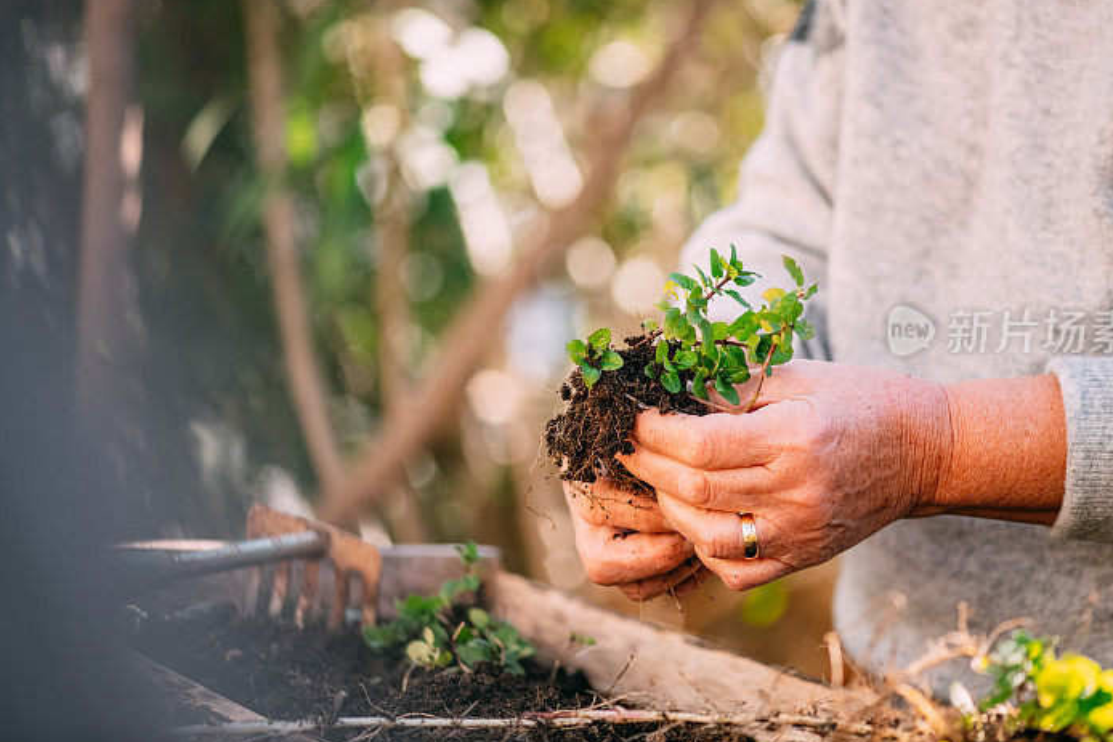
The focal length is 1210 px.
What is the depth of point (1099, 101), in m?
0.564
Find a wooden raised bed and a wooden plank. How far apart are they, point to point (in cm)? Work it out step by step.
Wooden raised bed: pixel (552, 629), depth ≈ 62.5 cm
Wooden plank: pixel (659, 657), depth ≈ 58.8 cm
Difference across the image ≈ 5.4 cm
Depth difference = 62.5 - 58.8 = 3.7 cm
Straight-line distance = sqrt(difference across the image^2 + depth difference^2) = sqrt(5.4^2 + 3.7^2) = 6.5 cm
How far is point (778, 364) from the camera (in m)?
0.522
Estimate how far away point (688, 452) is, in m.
0.488
